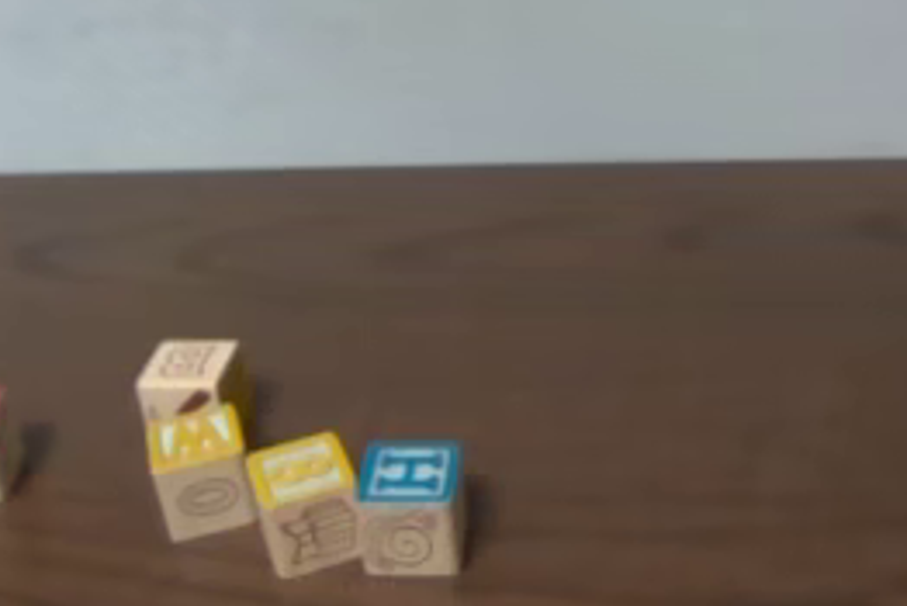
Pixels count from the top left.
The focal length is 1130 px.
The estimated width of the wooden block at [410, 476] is 3.0 centimeters.
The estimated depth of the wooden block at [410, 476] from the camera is 34.1 centimeters.
